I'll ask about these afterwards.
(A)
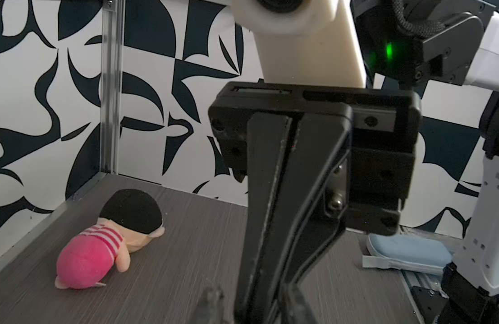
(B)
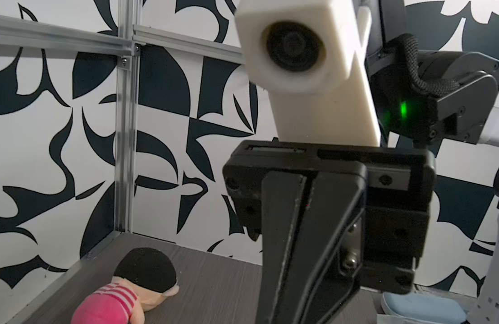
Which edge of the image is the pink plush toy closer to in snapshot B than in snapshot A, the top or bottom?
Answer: Bottom.
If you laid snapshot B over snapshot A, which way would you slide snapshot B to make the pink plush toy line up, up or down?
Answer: Up.
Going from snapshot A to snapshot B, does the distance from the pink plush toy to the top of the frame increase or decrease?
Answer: Increase.
